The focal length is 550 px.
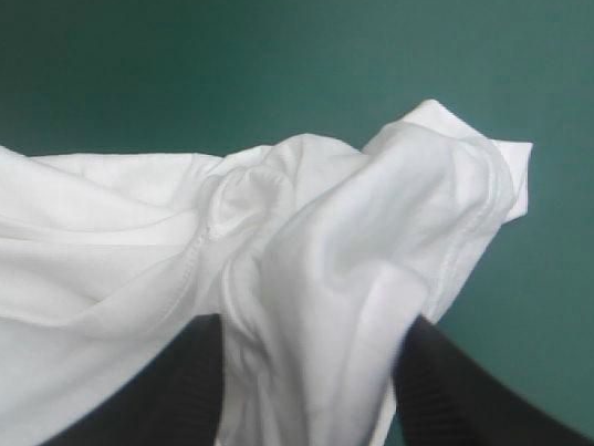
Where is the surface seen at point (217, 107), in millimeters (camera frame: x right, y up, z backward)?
(-34, 50, -234)

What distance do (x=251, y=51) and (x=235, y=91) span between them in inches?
0.74

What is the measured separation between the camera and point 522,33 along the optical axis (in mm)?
225

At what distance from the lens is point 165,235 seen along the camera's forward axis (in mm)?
201

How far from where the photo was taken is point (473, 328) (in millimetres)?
220

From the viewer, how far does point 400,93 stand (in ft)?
0.75

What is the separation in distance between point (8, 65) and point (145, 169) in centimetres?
8.4

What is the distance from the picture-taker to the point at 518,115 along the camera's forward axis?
0.22 m

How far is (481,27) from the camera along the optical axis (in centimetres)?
22.7

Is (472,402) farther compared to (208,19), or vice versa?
(208,19)

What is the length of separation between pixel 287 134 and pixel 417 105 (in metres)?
0.06

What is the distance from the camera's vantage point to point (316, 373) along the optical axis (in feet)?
0.35

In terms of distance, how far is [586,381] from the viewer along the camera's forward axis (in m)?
0.21

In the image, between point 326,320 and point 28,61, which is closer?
point 326,320

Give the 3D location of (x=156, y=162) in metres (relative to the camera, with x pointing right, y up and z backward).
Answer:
(-0.058, 0.025, -0.226)

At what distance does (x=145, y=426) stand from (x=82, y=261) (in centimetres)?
13.3

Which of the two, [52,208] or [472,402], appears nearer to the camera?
[472,402]

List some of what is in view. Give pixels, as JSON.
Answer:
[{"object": "T-shirt", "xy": [331, 224]}]
